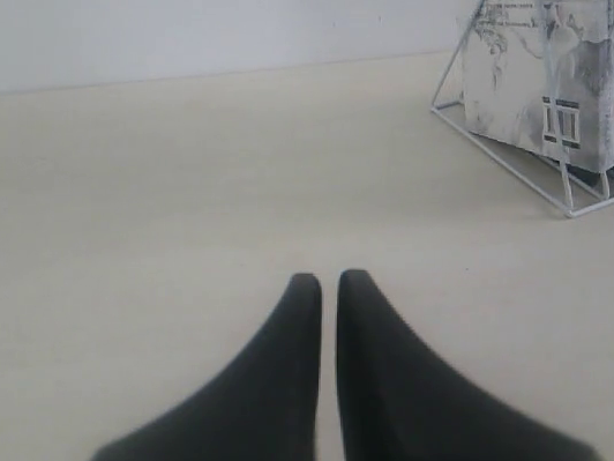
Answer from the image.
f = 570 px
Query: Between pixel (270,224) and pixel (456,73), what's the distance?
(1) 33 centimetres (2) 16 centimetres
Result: (1)
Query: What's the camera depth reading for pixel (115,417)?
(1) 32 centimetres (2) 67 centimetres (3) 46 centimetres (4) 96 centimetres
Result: (1)
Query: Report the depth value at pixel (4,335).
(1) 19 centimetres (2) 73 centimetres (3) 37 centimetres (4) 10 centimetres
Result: (3)
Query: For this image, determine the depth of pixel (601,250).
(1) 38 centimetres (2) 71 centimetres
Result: (1)
